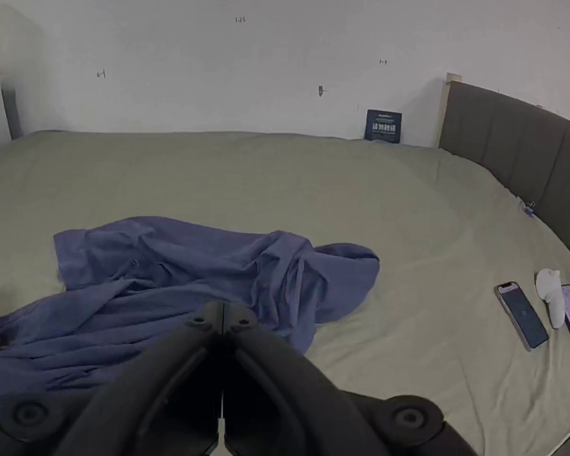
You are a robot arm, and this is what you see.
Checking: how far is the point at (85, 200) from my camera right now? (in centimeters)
In this image, the depth of the point at (85, 200) is roughly 49.6 centimeters.
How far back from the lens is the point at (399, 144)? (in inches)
Seen from the camera, the point at (399, 144) lies at a depth of 44.3 inches.
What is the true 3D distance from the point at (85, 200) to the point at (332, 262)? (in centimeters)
The actual distance between the point at (85, 200) and the point at (332, 262) is close to 53.1 centimeters.
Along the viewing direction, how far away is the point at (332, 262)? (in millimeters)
The estimated depth of the point at (332, 262) from the camera is 358 millimeters.
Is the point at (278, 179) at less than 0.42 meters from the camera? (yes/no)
no
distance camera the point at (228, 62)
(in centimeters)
In this image, the depth of the point at (228, 62) is roughly 93.3 centimeters.
